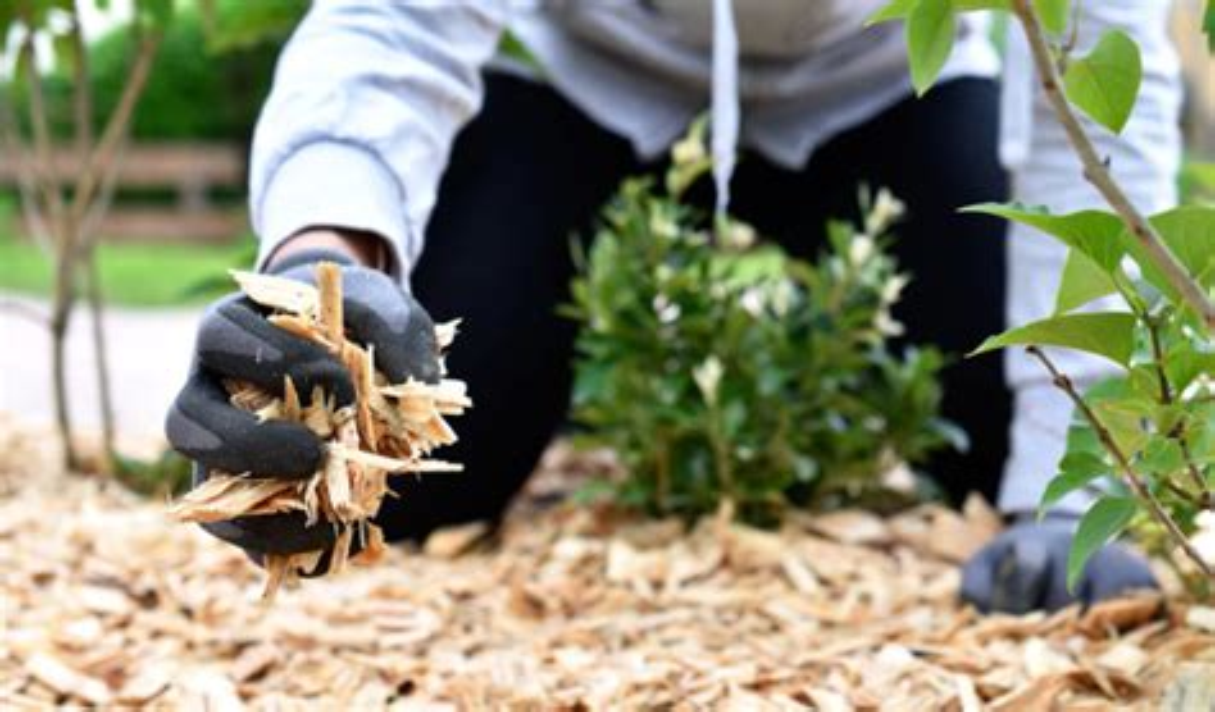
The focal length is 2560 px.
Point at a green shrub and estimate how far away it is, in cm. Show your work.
Location: (744, 359)
Edges: (575, 288), (954, 441)
Size in pixels = √((954 − 575)² + (441 − 288)²) = 409 px
Real size ≈ 28.0 cm
Distance from the camera = focal length × real size / size in pixels = 2560 × 28.0 / 409 = 175.3 cm
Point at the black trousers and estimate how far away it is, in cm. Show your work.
Location: (565, 193)
Edges: (426, 306), (1000, 224)
Size in pixels = √((1000 − 426)² + (306 − 224)²) = 580 px
Real size ≈ 42.4 cm
Distance from the camera = focal length × real size / size in pixels = 2560 × 42.4 / 580 = 187.1 cm
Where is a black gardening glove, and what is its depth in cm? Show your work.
Location: (308, 370)
Edges: (203, 526), (380, 272)
Size in pixels = √((380 − 203)² + (526 − 272)²) = 310 px
Real size ≈ 15.0 cm
Distance from the camera = focal length × real size / size in pixels = 2560 × 15.0 / 310 = 123.9 cm
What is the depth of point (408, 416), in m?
1.243
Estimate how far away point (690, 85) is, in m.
1.862
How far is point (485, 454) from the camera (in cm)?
184.3
